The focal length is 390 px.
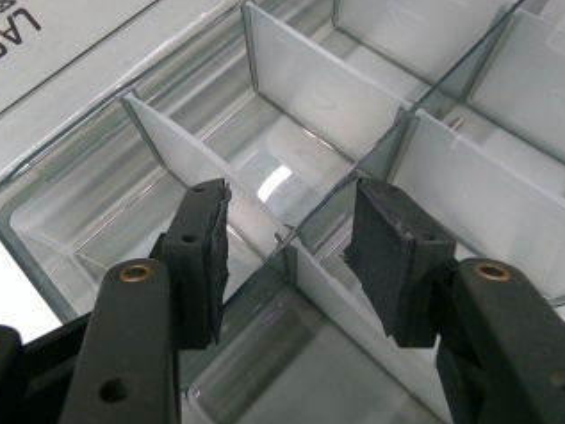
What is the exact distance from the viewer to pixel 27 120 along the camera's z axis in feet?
0.523

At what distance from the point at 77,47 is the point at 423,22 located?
0.149 metres

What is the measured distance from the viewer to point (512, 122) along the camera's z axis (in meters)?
0.142

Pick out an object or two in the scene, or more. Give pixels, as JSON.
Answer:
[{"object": "thin divider wall", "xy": [334, 301]}]

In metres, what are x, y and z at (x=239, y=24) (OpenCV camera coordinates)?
(-0.014, -0.061, 0.125)

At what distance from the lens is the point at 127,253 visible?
0.132 meters

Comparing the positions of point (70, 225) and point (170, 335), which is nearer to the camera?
point (170, 335)

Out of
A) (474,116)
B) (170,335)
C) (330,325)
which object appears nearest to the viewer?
(170,335)

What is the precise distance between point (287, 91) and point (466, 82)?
63 millimetres

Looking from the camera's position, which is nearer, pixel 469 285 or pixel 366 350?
pixel 469 285

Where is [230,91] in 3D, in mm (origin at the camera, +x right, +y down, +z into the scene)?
(-21, -49, 158)

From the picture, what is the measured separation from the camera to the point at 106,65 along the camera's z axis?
0.554ft

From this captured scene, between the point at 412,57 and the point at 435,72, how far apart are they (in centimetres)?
1.1

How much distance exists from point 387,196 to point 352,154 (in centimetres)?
6.0

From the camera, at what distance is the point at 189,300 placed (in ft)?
0.227

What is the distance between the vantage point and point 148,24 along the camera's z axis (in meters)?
0.178

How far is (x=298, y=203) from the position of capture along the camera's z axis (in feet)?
0.451

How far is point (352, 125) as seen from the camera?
0.128 metres
